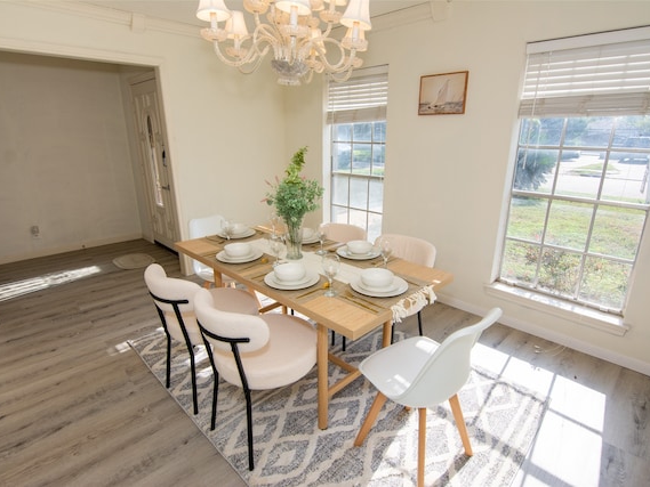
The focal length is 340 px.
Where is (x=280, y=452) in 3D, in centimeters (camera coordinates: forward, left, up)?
(172, 22, -105)

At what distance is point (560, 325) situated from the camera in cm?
254

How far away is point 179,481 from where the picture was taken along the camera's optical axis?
160 cm

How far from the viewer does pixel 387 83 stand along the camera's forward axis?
320 centimetres

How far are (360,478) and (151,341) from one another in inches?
74.9

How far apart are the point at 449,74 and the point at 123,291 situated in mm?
3708

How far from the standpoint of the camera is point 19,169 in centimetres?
434

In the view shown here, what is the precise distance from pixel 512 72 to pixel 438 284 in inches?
69.3

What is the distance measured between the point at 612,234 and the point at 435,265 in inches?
52.4

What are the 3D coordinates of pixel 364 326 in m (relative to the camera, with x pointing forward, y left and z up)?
(1.43, -0.17, -0.35)

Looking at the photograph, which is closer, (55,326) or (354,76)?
(55,326)

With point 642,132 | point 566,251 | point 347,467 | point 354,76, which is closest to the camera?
point 347,467

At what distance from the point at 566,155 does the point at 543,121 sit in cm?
30

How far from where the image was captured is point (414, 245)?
2.41 meters

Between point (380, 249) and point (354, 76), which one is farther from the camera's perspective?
point (354, 76)

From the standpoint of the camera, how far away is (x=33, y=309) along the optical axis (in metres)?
3.22

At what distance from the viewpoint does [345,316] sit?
4.91 feet

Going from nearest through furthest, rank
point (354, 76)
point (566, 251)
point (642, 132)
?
point (642, 132) → point (566, 251) → point (354, 76)

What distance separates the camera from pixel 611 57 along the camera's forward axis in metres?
2.06

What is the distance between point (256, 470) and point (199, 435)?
41cm

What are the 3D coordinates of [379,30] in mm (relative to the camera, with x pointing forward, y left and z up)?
(3123, -511, 1973)

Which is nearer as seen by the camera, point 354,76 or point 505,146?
point 505,146

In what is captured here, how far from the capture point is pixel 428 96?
2.90 metres
